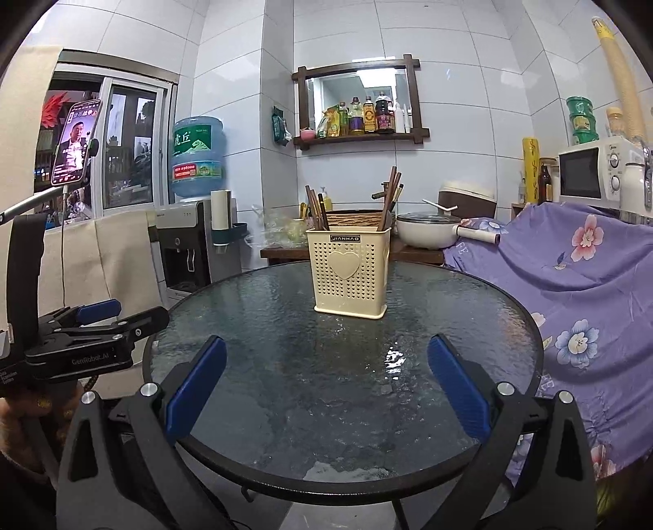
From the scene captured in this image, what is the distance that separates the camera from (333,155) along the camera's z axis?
4.509 ft

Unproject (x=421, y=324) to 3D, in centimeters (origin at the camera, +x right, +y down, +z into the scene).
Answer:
(16.5, 10.7, 40.6)

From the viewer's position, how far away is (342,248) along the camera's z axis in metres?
0.423

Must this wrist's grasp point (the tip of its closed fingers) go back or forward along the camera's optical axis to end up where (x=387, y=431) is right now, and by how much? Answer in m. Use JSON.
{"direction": "forward", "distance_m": 0.071}

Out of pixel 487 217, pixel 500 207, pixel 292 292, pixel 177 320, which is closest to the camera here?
pixel 177 320

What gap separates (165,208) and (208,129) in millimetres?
416

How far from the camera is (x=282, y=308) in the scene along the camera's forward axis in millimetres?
505

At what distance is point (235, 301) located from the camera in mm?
544

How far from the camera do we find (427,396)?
0.240 m

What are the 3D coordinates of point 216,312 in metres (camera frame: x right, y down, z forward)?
(-0.233, 0.105, 0.488)

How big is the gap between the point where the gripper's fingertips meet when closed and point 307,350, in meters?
0.246

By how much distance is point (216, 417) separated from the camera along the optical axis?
0.218 m

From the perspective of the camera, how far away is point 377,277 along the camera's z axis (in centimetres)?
41.3

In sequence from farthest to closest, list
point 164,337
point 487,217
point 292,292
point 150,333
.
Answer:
1. point 487,217
2. point 292,292
3. point 164,337
4. point 150,333

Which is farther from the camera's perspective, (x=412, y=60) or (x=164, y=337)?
(x=412, y=60)

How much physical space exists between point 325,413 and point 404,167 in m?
1.322

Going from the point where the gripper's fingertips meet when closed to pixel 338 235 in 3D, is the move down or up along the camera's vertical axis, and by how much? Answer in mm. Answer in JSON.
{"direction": "up", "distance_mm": 82}

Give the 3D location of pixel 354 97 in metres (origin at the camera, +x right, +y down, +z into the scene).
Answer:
(0.161, -0.928, 1.184)

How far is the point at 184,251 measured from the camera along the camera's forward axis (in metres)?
1.025

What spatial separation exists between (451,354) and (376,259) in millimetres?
314

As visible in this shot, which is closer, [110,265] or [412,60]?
[110,265]

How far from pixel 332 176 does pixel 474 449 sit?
1.431 metres

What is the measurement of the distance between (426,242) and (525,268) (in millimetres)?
406

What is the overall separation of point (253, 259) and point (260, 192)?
339mm

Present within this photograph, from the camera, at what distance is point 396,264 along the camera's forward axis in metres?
0.789

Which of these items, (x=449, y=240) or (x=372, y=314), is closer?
(x=372, y=314)

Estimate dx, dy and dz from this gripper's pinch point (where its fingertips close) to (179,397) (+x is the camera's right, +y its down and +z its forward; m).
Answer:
(-0.053, 0.011, -0.061)
